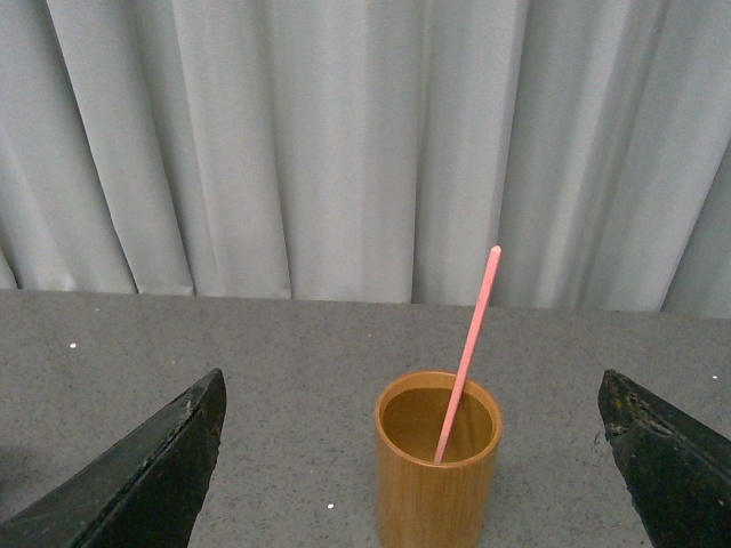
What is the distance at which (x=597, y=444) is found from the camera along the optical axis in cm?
42.8

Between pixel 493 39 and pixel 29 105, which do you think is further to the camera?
pixel 29 105

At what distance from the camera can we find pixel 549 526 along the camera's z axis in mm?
360

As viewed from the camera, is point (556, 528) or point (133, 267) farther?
point (133, 267)

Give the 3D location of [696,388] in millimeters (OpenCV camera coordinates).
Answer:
(360, 119, 491)

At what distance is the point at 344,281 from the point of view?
24.81 inches

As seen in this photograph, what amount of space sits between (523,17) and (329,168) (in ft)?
0.859

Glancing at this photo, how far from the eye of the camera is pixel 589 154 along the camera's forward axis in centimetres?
53.4

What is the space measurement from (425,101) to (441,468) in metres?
0.428

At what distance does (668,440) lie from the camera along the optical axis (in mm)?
79

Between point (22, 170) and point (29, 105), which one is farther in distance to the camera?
point (22, 170)

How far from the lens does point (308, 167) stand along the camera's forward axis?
568mm

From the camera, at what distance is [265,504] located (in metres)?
0.378

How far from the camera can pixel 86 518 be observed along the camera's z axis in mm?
60

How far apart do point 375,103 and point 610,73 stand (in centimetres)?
25.8

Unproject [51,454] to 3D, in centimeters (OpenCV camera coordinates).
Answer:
(-29.4, 16.4, 42.1)

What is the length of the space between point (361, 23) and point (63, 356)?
0.507 meters
